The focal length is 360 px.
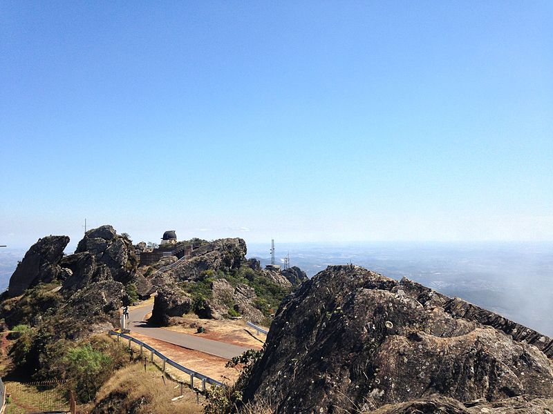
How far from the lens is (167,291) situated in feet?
113

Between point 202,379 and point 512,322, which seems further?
point 202,379

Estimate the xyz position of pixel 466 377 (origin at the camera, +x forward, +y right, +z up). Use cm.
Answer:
(680, 355, -320)

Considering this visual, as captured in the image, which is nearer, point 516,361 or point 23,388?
point 516,361

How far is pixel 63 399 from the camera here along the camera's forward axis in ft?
64.8

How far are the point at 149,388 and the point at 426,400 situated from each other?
13.4m

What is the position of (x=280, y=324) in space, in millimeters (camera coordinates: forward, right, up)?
(11195, 117, -3625)

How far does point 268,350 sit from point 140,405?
7.55 m

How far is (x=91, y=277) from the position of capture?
150ft

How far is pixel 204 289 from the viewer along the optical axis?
46.4 m

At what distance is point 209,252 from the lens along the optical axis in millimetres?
64938

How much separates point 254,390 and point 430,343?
14.5 feet

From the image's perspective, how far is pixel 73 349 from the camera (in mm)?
20969

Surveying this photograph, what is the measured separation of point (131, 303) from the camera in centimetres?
4334

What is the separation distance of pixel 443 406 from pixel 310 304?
19.1 ft

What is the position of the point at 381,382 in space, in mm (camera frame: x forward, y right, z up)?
(7125, 2064, -3444)

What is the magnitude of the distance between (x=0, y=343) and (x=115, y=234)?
25623 millimetres

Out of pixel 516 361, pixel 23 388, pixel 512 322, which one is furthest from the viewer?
pixel 23 388

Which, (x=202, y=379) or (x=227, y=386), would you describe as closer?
(x=227, y=386)

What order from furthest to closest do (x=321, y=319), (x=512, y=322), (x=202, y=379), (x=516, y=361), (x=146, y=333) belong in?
(x=146, y=333) → (x=202, y=379) → (x=321, y=319) → (x=512, y=322) → (x=516, y=361)

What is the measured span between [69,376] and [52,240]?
115 feet

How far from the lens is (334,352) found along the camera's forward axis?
319 inches

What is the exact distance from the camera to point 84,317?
27.6 meters
